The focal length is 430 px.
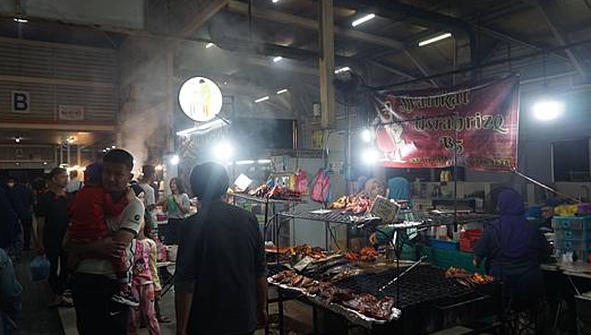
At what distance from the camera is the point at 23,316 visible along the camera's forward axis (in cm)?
619

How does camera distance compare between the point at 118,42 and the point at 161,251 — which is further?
the point at 118,42

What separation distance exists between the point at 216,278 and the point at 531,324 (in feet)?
13.1

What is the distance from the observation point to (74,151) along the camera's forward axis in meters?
19.5

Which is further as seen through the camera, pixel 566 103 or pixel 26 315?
pixel 566 103

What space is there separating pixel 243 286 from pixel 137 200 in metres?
1.31

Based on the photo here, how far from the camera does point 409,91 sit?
17.7 ft

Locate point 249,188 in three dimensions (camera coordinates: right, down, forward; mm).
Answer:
(-623, 285, 5775)

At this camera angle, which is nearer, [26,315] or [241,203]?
[26,315]

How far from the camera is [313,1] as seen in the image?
9330 mm

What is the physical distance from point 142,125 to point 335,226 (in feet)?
24.2

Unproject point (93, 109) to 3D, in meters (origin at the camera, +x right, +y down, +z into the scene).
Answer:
(-6.50, -1.87, 13.61)

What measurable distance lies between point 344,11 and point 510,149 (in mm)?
7086

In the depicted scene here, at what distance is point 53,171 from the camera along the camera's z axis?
6585 millimetres

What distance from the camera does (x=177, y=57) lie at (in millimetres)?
11388

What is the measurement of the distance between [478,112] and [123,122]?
11454mm

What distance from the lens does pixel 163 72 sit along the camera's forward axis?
10.6 m

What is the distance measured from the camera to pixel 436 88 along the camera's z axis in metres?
5.15

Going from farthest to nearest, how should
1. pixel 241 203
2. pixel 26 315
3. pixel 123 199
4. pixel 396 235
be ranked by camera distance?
pixel 241 203, pixel 26 315, pixel 396 235, pixel 123 199

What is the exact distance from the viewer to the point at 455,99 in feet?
16.4

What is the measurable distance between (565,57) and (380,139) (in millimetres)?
7948

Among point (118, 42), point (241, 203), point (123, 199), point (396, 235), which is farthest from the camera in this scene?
point (118, 42)

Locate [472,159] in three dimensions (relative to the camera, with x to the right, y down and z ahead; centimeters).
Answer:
(199, -9, 481)
